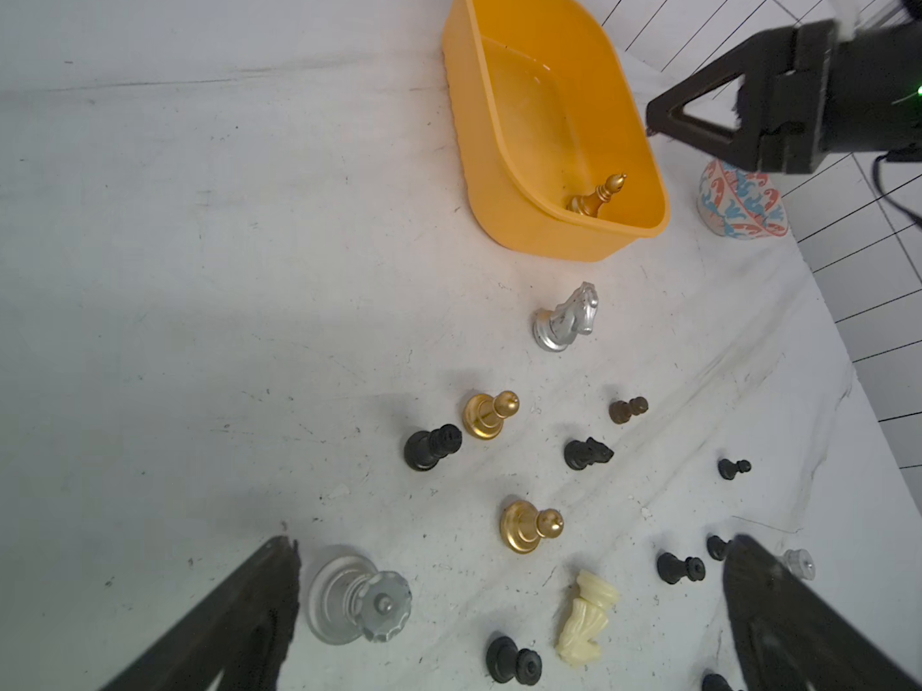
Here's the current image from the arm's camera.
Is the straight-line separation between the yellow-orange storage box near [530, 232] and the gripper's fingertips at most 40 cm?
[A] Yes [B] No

A

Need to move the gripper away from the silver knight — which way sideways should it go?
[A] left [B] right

A

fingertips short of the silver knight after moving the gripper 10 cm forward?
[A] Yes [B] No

A

